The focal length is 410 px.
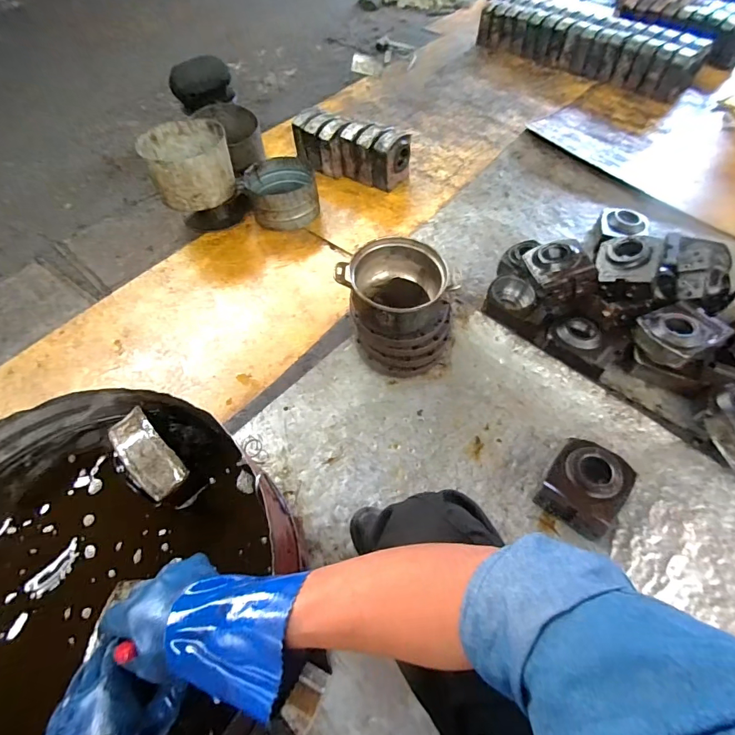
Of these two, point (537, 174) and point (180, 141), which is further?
point (537, 174)

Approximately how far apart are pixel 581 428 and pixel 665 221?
3.705ft

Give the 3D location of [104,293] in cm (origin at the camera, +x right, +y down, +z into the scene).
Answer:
(-92.1, -25.8, 143.9)

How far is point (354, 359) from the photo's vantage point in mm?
1202

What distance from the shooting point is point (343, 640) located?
331 mm

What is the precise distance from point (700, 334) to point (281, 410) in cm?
116.7

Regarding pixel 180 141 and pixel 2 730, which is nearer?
pixel 2 730

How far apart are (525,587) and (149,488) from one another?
545 mm

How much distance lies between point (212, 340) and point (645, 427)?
49.49 inches

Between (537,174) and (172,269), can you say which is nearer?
(172,269)

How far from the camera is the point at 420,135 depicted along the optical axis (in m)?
2.021

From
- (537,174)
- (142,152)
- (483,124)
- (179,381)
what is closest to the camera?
(179,381)

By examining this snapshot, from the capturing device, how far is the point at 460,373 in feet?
3.887

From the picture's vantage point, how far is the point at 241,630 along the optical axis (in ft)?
1.141

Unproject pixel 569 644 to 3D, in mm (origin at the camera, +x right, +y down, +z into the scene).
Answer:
(122, 167, 249)

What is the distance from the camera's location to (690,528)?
0.948 meters

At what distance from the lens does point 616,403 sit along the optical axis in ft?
3.544

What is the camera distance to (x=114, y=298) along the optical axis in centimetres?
141.8

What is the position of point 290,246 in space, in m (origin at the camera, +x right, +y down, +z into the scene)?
(-0.293, -0.463, 1.565)

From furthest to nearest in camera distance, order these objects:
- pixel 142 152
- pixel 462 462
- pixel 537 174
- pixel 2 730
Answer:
pixel 537 174 → pixel 142 152 → pixel 462 462 → pixel 2 730

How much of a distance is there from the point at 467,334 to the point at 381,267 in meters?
0.333

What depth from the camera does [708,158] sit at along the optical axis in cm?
197.3

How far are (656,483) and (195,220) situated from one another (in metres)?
1.761
